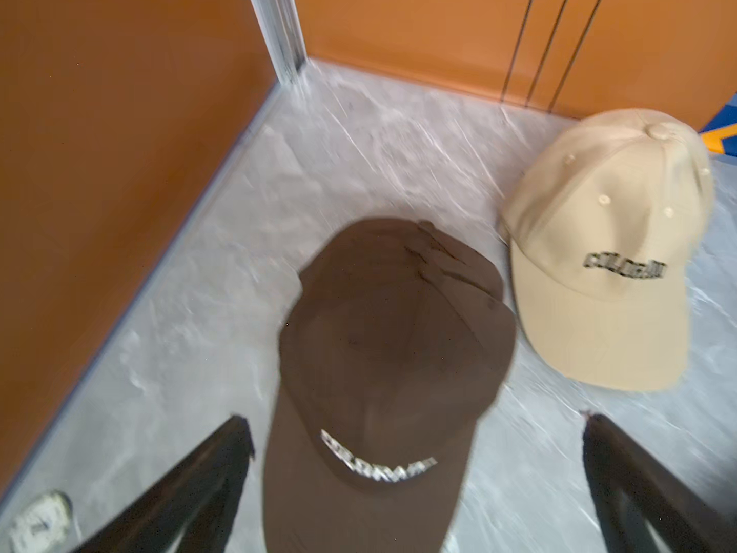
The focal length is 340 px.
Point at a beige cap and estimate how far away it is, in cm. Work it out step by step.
Position in the image: (606, 214)
Edges: (578, 379), (624, 109)
Size in the image = sqrt((624 - 578)^2 + (379 - 109)^2) = 274 px
Real size ≈ 23.3 cm
Distance = focal length * real size / size in the image = 340 * 23.3 / 274 = 28.9 cm
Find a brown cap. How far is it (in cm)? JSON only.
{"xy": [397, 336], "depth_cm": 21.0}
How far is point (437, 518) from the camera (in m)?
0.262
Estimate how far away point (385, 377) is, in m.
0.203
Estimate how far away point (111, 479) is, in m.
0.281
